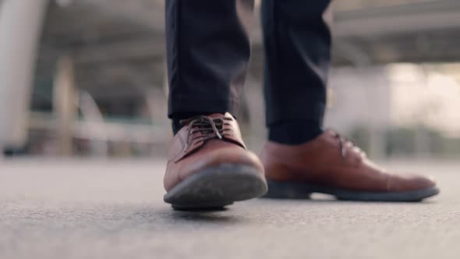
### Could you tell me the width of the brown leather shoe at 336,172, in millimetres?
90 mm or so.

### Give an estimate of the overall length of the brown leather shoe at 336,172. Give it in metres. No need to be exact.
Looks like 0.28 m.

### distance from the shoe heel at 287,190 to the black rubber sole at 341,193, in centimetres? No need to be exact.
roughly 9 cm

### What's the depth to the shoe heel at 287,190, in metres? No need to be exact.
1.14 m, roughly.

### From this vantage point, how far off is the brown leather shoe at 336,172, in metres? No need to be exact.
I'd estimate 1.12 m.

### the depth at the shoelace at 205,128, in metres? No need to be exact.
That's 0.89 m.

